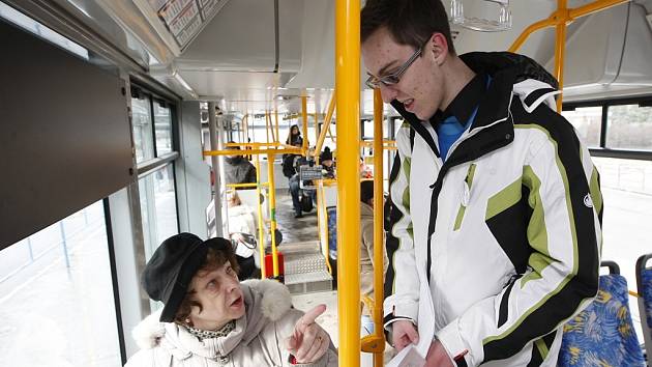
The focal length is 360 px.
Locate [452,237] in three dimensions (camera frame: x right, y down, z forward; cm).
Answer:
(35, 15, 97)

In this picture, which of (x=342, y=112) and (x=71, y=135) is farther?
(x=71, y=135)

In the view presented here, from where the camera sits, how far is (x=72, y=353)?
1397 mm

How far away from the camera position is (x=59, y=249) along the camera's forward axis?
1310mm

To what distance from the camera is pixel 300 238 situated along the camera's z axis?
7.27 metres

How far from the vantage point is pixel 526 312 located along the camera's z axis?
0.85 metres

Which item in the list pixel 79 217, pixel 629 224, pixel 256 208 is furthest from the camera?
pixel 256 208

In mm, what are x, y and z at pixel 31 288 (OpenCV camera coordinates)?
(-955, 341, 1155)

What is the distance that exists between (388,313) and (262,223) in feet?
13.1

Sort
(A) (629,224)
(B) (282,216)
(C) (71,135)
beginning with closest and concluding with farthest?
(C) (71,135), (A) (629,224), (B) (282,216)

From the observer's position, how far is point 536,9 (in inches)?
86.0

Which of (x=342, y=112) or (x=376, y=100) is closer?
(x=342, y=112)

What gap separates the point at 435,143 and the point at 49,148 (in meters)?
0.93

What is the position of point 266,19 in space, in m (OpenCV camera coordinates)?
(-0.22, -0.60, 1.31)

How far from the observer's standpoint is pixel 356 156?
538 millimetres

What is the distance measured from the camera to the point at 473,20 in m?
1.66

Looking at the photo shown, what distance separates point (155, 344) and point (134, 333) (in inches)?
3.8

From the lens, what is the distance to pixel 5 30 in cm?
58

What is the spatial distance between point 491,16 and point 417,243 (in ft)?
5.49

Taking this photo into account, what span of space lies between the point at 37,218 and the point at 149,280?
2.68ft

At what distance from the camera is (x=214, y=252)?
4.79 feet

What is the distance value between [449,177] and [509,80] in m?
0.29

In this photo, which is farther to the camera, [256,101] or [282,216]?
[282,216]
